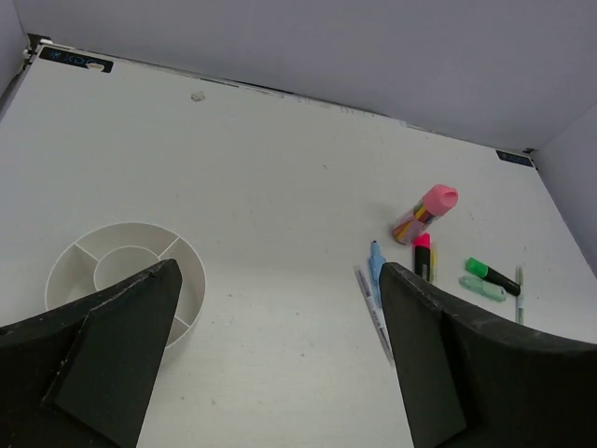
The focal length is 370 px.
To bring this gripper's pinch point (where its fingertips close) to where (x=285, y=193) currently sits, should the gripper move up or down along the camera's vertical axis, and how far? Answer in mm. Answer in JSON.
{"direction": "up", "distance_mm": 73}

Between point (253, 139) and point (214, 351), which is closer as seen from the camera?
point (214, 351)

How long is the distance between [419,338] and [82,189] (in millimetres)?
524

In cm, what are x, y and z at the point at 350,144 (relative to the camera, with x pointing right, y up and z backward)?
(11.7, 16.7, -73.2)

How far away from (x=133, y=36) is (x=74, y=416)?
0.729 m

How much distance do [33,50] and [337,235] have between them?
60.5cm

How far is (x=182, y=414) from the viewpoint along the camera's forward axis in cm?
40.0

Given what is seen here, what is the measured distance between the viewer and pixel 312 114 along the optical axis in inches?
29.36

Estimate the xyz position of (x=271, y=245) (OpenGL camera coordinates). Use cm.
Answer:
(-2.9, -2.8, -55.1)

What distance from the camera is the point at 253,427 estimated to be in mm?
414

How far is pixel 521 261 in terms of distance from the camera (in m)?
0.706

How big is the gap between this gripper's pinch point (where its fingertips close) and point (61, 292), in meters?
0.302

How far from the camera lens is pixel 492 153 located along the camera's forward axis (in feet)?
2.886

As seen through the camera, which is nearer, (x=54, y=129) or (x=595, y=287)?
(x=54, y=129)

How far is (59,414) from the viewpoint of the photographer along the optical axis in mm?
75

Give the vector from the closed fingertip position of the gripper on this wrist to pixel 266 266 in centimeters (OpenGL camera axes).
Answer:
(-3.1, -3.9, -38.0)

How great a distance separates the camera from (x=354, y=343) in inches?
20.02

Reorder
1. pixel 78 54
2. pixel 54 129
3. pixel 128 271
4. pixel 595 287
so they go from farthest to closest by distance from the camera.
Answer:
1. pixel 595 287
2. pixel 78 54
3. pixel 54 129
4. pixel 128 271

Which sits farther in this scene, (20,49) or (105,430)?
(20,49)

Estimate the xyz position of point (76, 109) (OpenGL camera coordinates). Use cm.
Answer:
(-34.1, 18.6, -57.3)

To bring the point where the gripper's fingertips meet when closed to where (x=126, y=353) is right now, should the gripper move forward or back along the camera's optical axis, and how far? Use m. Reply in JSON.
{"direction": "back", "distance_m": 0.045}

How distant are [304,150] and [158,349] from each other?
1.928 feet

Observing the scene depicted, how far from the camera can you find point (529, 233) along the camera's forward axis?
0.759 m

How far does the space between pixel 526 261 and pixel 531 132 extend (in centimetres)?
39.1

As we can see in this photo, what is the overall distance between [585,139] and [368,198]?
1.987 feet

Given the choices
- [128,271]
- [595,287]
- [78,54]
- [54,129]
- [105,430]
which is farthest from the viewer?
[595,287]

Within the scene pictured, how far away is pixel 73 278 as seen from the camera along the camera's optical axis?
0.361m
